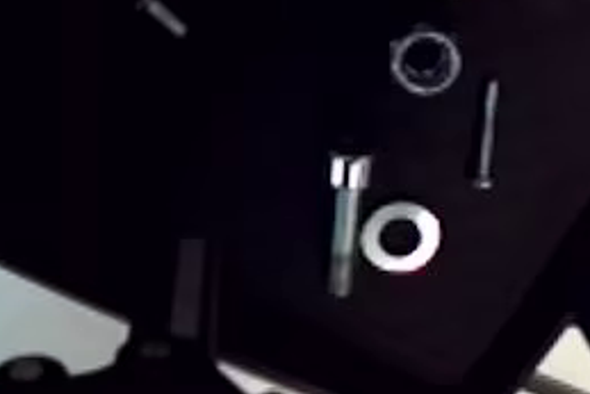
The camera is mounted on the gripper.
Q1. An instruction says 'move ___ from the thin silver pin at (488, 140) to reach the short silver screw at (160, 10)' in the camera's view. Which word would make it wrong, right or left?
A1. Right.

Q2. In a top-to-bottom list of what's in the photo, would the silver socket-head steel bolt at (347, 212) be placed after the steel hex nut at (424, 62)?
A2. Yes.

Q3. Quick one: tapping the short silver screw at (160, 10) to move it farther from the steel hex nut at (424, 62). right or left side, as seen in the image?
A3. Right.

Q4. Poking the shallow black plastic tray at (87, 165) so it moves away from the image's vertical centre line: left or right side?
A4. Right.

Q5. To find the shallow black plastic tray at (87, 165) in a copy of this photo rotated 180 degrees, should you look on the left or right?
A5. Right.

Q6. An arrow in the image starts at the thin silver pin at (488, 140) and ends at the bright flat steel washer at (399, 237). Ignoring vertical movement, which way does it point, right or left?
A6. Left.

